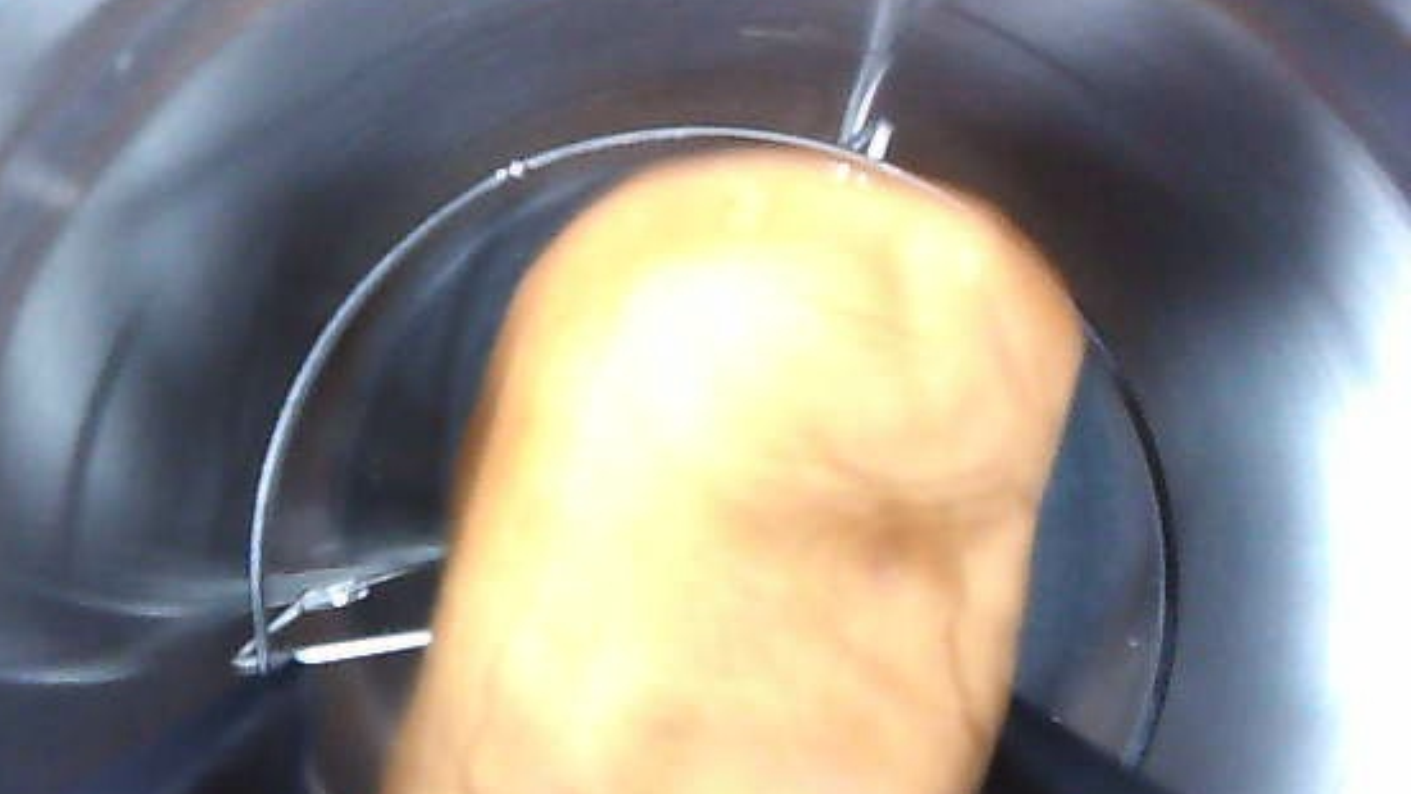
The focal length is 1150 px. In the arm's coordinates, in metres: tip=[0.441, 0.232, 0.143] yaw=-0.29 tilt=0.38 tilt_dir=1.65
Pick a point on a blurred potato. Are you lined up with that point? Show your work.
Blurred potato: at (718, 595)
Where the gripper would land: (621, 691)
Error right in the picture ≈ 0.012 m
Error up in the picture ≈ 0.016 m
Picture right, in the arm's axes = (cos(yaw), sin(yaw)) = (cos(-0.29), sin(-0.29)) = (0.958, -0.286)
Picture up, in the arm's axes = (-sin(yaw), cos(yaw)) = (0.286, 0.958)
Move = error right × picture right + error up × picture up = 0.012 × (0.958, -0.286) + 0.016 × (0.286, 0.958) = (0.016, 0.012) m
New position = tip + move = (0.441, 0.232) + (0.016, 0.012) = (0.457, 0.244) m
Length of the move = √(0.016² + 0.012²) = 0.02000 m
Lined up (within 0.02 m)? 0.02000 ≥ 0.02, so no
